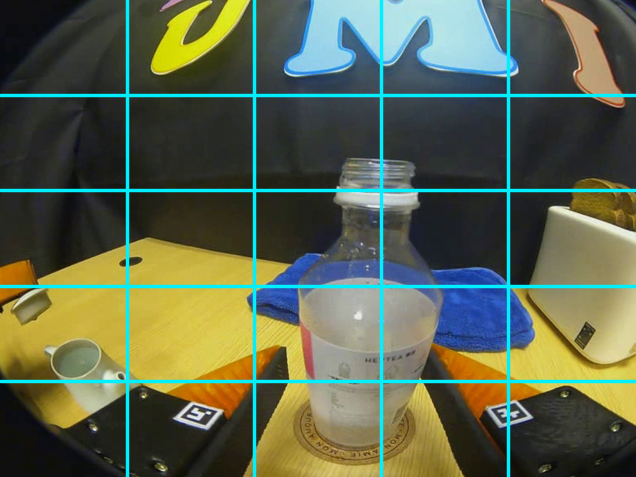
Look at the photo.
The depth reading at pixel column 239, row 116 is 39 cm.
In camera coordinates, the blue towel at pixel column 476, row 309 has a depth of 26 cm.
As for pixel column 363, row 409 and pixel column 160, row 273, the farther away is pixel column 160, row 273.
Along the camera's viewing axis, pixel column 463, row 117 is 28 cm out.
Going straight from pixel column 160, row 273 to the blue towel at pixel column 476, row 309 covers 52 cm.
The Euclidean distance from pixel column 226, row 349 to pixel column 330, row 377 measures 20 cm.
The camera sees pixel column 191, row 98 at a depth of 42 cm.
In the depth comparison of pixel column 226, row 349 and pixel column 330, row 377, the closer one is pixel column 330, row 377.
